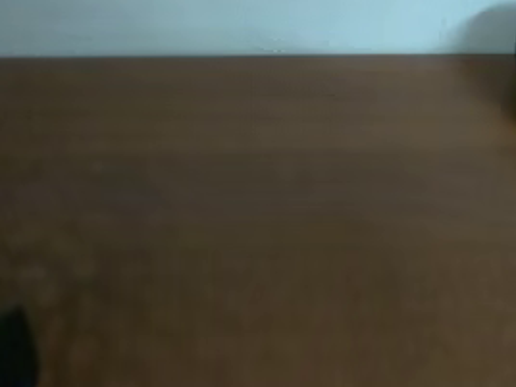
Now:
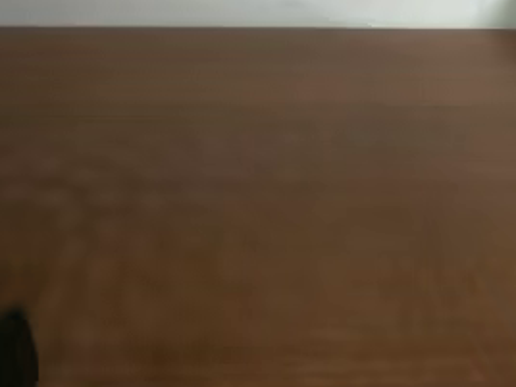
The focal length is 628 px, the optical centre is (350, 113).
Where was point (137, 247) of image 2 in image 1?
[113, 325]
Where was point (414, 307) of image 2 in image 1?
[373, 381]
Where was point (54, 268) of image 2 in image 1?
[35, 353]
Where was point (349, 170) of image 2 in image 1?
[312, 229]
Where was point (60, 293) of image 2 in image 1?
[43, 381]
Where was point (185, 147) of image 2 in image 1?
[154, 206]
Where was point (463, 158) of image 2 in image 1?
[419, 212]
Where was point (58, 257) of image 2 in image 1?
[38, 339]
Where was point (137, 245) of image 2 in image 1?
[113, 323]
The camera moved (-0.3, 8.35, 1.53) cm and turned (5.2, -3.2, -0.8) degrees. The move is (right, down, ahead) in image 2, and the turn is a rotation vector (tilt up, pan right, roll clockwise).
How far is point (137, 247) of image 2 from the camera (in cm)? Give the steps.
Same point in image 1: (113, 325)
Lens distortion: small
Without the rotation = (113, 325) rotated by (-5.2, 3.2, 0.8) degrees = (141, 383)
Parallax in y = 383 - 247 = 136 px
Pixels from centre = 383 - 113 = 270 px
Depth = (focal length · move down - pixels from centre · move ahead) / parallax = (628 · 8.35 - 270 · 1.53) / 136 = (5243.8 - 413.1) / 136 = 4830.7 / 136 = 35.5 cm
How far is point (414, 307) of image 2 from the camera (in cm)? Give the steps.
Same point in image 1: (373, 381)
Lens distortion: small
Without the rotation = (373, 381) rotated by (-5.2, 3.2, 0.8) degrees = (406, 453)
Parallax in y = 453 - 307 = 146 px
Pixels from centre = 453 - 113 = 340 px
Depth = (focal length · move down - pixels from centre · move ahead) / parallax = (628 · 8.35 - 340 · 1.53) / 146 = (5243.8 - 520.2) / 146 = 4723.6 / 146 = 32.4 cm
